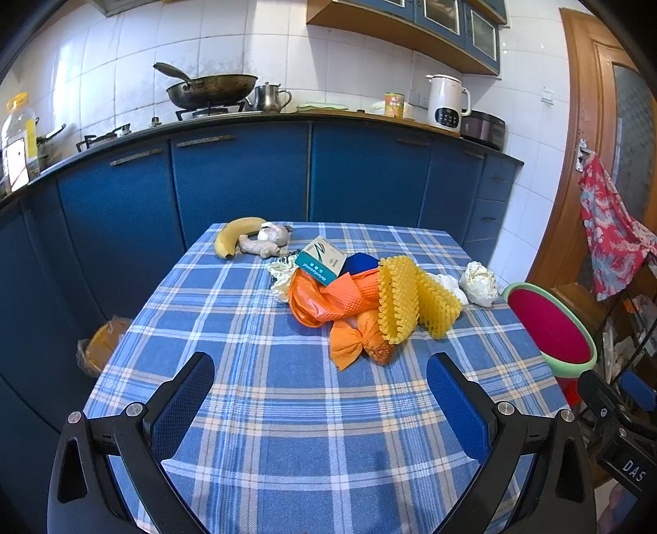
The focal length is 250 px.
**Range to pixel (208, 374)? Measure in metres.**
It's 0.100 m away.

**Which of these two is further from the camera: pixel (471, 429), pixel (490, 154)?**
Pixel (490, 154) is farther.

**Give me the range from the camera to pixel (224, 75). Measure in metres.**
Approximately 0.523 m.

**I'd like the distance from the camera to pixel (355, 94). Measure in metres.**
I'd estimate 1.017 m.

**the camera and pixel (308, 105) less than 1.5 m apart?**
Yes

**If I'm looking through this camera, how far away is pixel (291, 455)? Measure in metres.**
I'd estimate 0.164 m.

